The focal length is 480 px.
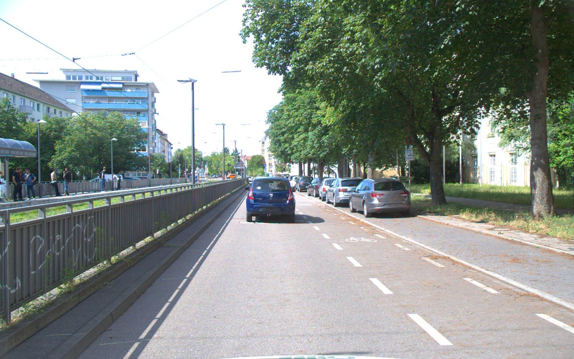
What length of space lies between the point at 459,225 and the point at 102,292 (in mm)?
11462

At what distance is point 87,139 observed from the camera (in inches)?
2712

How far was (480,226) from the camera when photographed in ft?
45.4

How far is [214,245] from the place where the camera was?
35.7 feet

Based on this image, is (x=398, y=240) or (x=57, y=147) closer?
(x=398, y=240)

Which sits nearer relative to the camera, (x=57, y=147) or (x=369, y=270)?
(x=369, y=270)

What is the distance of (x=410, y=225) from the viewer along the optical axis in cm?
1531

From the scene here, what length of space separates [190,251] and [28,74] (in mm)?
26807

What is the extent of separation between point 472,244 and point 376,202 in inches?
291

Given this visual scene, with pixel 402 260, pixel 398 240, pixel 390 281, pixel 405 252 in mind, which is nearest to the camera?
pixel 390 281

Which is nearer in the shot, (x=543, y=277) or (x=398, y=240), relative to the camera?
(x=543, y=277)

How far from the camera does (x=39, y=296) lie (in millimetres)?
4738

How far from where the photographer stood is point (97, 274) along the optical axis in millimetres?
6216

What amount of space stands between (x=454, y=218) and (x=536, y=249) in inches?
254

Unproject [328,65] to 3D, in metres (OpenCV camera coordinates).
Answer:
(1.26, -3.65, 16.56)

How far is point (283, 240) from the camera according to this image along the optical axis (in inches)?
463

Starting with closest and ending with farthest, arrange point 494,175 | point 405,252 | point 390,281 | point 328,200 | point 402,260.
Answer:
point 390,281 → point 402,260 → point 405,252 → point 328,200 → point 494,175

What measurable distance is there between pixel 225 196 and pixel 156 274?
22079 millimetres

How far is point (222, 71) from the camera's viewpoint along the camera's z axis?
32.5m

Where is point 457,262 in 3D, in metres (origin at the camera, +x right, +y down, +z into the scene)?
(3.11, 1.53, 9.03)

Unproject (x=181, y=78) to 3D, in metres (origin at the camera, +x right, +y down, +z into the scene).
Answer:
(-3.88, -3.27, 16.98)

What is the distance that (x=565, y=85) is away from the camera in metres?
19.3

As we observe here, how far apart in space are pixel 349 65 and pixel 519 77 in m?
5.77
